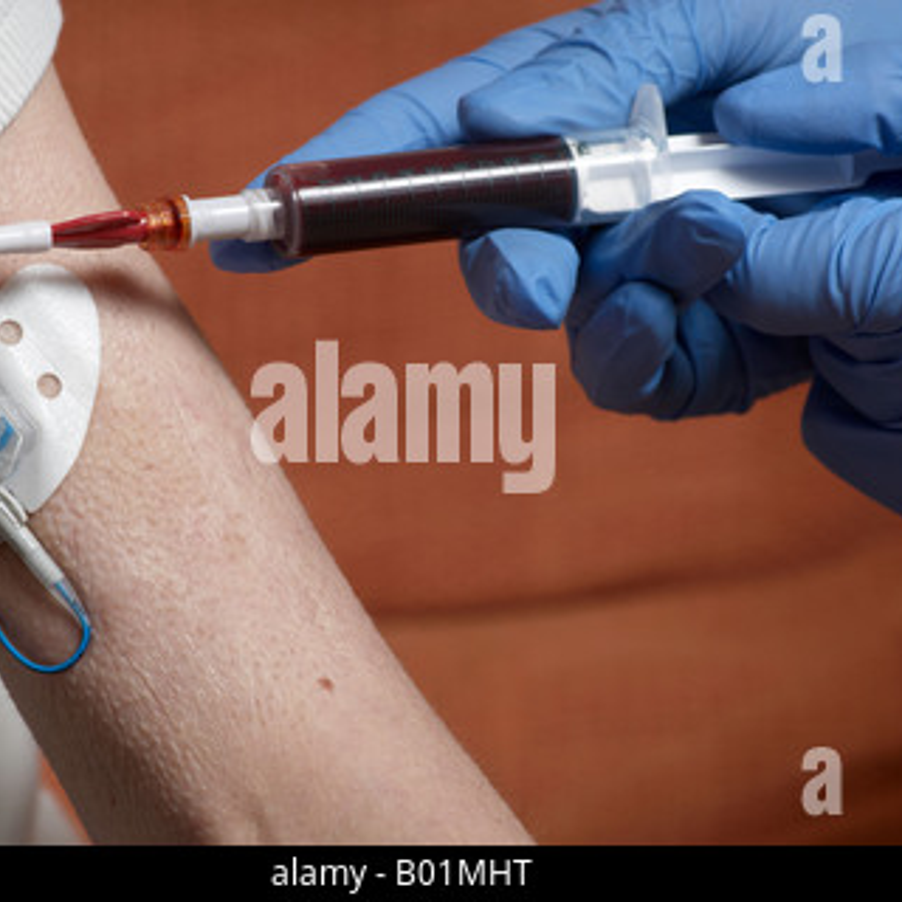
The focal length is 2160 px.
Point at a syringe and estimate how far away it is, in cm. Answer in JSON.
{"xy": [458, 195], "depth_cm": 44.6}
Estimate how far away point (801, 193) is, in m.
0.49
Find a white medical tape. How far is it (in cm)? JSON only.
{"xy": [29, 376], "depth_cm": 41.8}
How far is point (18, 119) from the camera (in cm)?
43.9
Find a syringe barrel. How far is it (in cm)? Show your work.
Pixel: (424, 195)
Opposite edges: (283, 212), (576, 178)
Apparent size = √((576 − 283)² + (212 − 178)²) = 295 px
Actual size ≈ 6.0 cm
Depth = focal length × actual size ÷ apparent size = 2160 × 6.0 ÷ 295 = 43.9 cm
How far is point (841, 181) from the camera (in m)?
0.48
